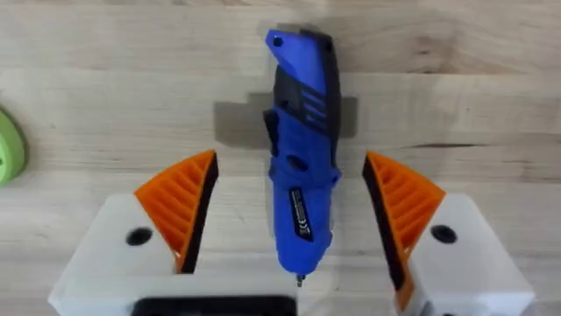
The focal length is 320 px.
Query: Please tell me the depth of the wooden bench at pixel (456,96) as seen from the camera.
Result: 24.9 cm
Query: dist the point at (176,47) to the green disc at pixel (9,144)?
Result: 15.9 cm
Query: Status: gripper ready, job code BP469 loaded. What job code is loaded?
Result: BP469
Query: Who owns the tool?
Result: Can't tell from the photo
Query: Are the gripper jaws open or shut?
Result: Open
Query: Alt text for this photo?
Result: A blue and black power tool lies on a wooden surface between two orange-padded gripper fingers.
